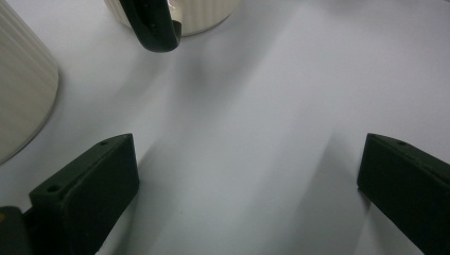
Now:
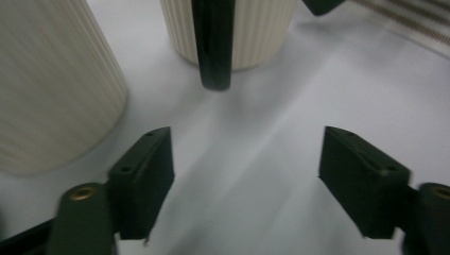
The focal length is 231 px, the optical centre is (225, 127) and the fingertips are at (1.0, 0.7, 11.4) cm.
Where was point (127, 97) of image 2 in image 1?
[61, 81]
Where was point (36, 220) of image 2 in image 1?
out of view
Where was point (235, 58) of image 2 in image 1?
[185, 22]
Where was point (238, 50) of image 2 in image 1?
[188, 12]
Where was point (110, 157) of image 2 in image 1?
[47, 162]
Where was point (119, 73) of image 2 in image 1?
[44, 53]
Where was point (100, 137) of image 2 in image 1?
[28, 134]
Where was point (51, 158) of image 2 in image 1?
out of view
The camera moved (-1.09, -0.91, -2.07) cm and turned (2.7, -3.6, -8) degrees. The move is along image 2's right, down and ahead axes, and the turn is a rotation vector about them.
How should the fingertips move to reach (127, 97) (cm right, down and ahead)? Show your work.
In image 1: (61, 81)
Lens distortion: small
Without the rotation = (61, 81) rotated by (-2.7, 3.6, 8) degrees = (90, 74)
Shift in x = 90 - 127 = -37 px
Pixels from centre = 90 - 225 = -135 px
Depth = (focal length · move right - pixels from centre · move ahead) / shift = (231 · (-1.09) - (-135) · (-2.07)) / (-37) = (-251.79 - 279.45) / (-37) = -531.24 / (-37) = 14.4 cm
Right of the camera = (x - centre x) · depth / focal length = (127 - 225) · 14.4 / 231 = -6.1 cm
Down from the camera = (y - centre y) · depth / focal length = (97 - 127) · 14.4 / 231 = -1.9 cm
Offset = (right, down, depth) - fingertips = (-6.1, -1.9, 14.4) - (1.0, 0.7, 11.4) = (-7.1, -2.6, 3.0) cm
If I closed now, would that point be between the fingertips? no
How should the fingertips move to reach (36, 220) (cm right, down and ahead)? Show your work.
In image 1: out of view, so can't triangulate
Depth ≈ 11.0 cm
Right of the camera = (x - centre x) · depth / focal length = (36 - 225) · 11.0 / 231 = -9.0 cm
Down from the camera = (y - centre y) · depth / focal length = (220 - 127) · 11.0 / 231 = 4.4 cm
Offset = (right, down, depth) - fingertips = (-9.0, 4.4, 11.0) - (1.0, 0.7, 11.4) = (-10.0, 3.7, -0.4) cm
If I closed now, would that point be between the fingertips? no
